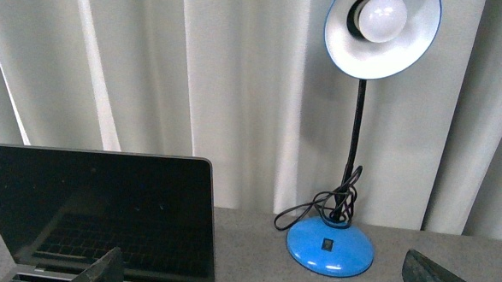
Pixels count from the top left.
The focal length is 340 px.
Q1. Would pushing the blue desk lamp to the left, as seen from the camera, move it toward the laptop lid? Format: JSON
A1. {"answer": "yes"}

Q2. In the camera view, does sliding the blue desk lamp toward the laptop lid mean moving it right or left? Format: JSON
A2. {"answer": "left"}

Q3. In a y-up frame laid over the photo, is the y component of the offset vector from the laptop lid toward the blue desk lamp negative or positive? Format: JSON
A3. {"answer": "positive"}

